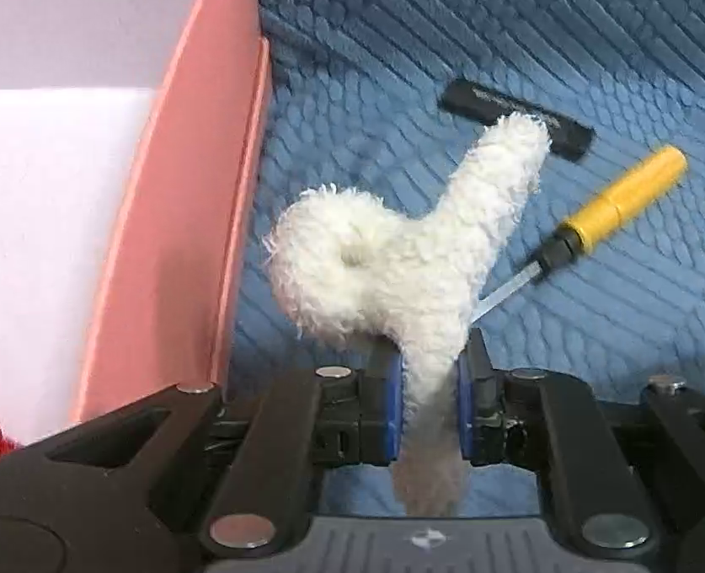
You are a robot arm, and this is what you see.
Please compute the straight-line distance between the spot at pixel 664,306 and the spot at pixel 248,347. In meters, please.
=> 0.183 meters
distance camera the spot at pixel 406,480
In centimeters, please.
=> 14.4 centimeters
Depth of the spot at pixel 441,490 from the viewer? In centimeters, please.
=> 13.9 centimeters
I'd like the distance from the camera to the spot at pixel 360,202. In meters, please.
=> 0.157 meters
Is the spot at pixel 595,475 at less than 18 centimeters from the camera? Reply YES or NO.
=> YES
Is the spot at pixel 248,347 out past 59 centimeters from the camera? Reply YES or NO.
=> NO
